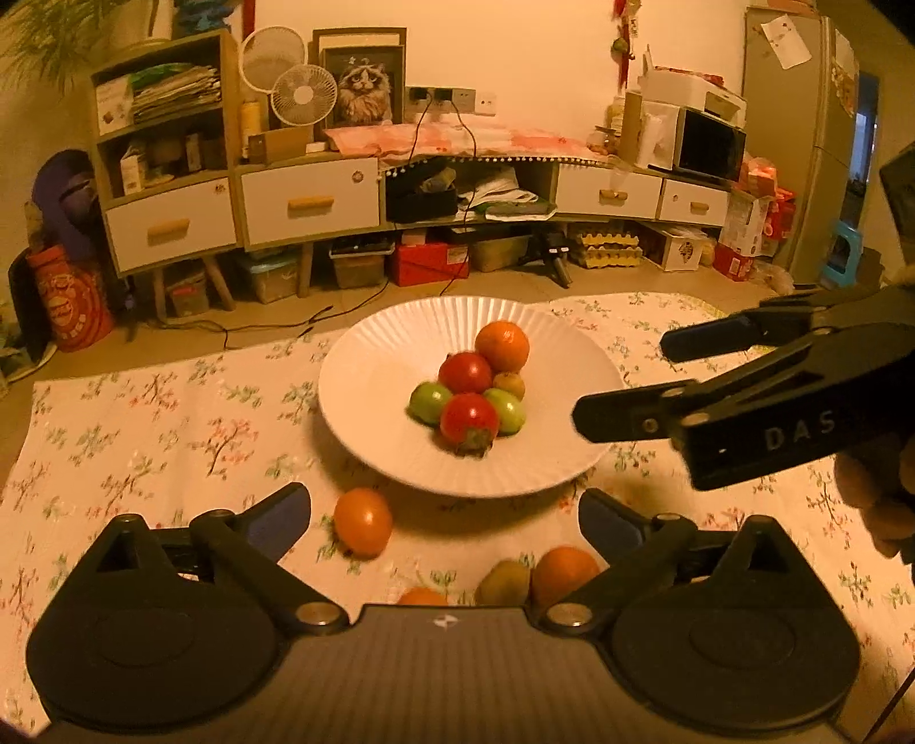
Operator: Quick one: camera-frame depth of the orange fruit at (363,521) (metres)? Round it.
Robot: 0.21m.
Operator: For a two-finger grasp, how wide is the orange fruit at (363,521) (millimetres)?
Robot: 33mm.
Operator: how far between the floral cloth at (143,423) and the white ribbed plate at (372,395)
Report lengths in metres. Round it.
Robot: 0.20m.
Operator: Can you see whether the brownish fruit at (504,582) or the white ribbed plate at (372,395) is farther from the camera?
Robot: The white ribbed plate.
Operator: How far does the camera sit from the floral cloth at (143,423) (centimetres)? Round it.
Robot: 29cm.
